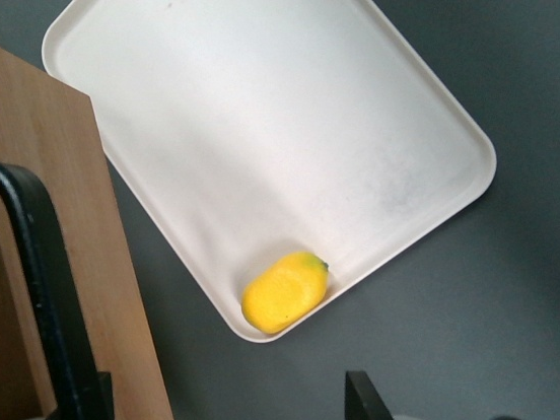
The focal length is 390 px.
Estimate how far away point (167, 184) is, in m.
0.380
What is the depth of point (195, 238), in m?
0.377
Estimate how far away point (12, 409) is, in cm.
12.6
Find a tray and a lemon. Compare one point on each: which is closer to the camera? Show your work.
Tray: pixel (271, 127), depth ≈ 35.1 cm
Lemon: pixel (291, 286), depth ≈ 31.3 cm
Depths: 31.3 < 35.1
Closer to the camera: lemon
